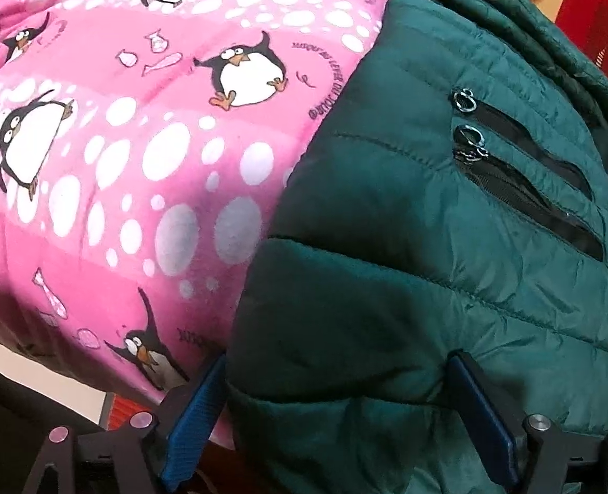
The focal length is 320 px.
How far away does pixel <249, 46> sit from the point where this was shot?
About 5.4 in.
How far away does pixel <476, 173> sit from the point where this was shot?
About 4.3 in.
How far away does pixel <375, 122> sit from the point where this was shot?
About 4.1 in.
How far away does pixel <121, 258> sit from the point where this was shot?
About 4.3 in.
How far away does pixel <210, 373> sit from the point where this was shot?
About 3.7 in.
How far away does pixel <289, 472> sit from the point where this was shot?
About 3.1 in.
